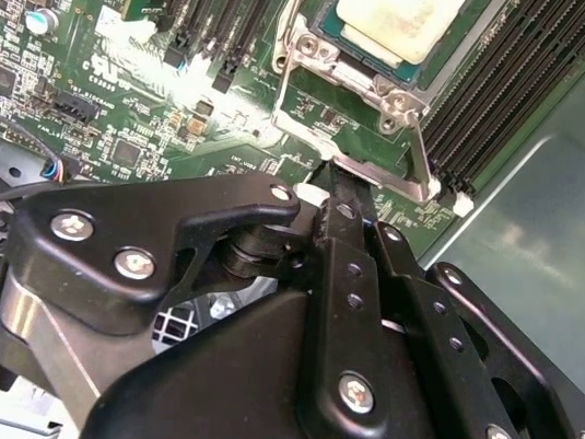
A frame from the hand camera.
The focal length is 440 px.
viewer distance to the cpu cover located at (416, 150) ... 19.4 cm.
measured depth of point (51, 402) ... 19.0 cm.
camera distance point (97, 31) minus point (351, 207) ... 4.4 cm.
